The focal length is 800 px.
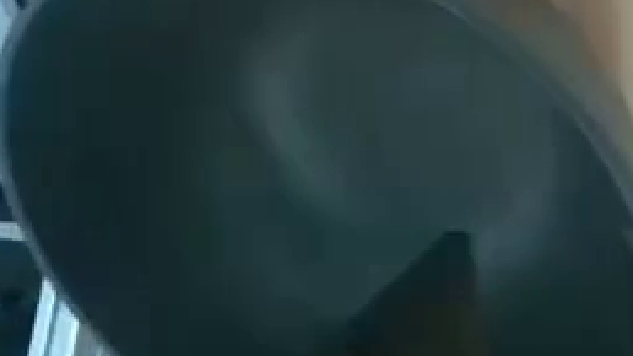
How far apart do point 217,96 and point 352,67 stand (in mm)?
36

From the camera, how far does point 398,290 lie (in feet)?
0.283

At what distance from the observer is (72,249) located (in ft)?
0.701

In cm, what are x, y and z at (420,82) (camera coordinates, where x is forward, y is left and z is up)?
(20.3, -2.7, 2.5)

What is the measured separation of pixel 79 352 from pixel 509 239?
166mm

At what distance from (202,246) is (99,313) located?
1.19 inches

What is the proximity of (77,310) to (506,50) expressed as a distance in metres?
0.143

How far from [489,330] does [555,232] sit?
0.107ft

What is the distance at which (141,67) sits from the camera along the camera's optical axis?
0.196m

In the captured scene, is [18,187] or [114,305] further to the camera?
[114,305]

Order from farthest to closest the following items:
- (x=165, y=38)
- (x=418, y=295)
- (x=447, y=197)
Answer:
(x=447, y=197)
(x=165, y=38)
(x=418, y=295)

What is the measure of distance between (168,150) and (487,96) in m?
0.084

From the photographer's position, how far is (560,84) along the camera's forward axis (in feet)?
0.393

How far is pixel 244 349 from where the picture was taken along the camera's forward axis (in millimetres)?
231

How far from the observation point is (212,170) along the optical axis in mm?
227

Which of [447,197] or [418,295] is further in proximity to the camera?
[447,197]

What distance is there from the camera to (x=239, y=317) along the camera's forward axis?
0.764ft

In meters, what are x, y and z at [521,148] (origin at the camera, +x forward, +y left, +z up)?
(0.197, -0.052, 0.007)

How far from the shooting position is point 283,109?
22.0cm

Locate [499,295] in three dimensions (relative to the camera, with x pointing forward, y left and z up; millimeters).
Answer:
(210, -49, -31)

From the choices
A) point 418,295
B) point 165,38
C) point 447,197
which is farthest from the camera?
point 447,197

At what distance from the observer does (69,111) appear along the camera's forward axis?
19.3cm

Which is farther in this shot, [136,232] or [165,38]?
[136,232]
